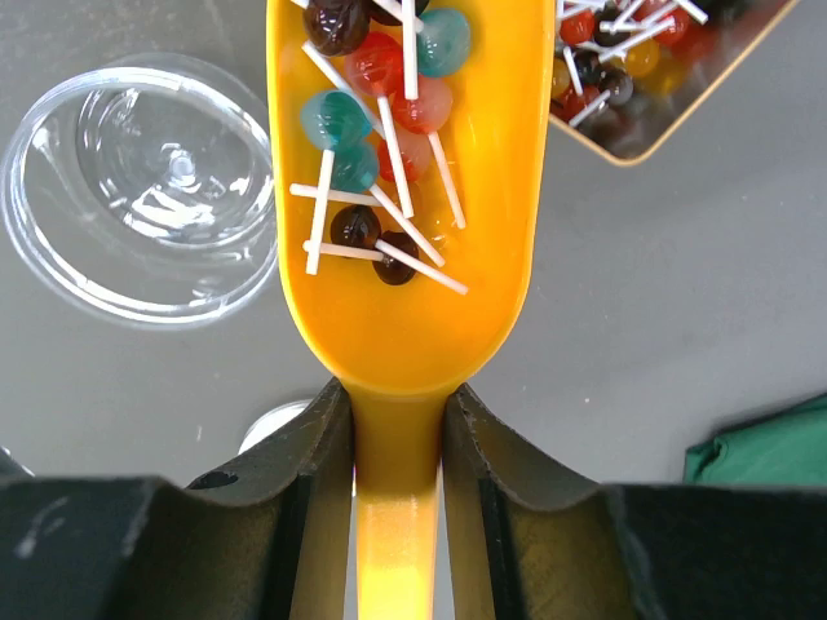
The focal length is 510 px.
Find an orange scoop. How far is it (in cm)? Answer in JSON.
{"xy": [401, 345], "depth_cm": 12.1}
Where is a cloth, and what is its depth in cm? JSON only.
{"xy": [779, 451], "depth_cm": 38.8}
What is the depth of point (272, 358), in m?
0.268
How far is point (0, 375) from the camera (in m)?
0.240
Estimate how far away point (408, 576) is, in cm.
13.8
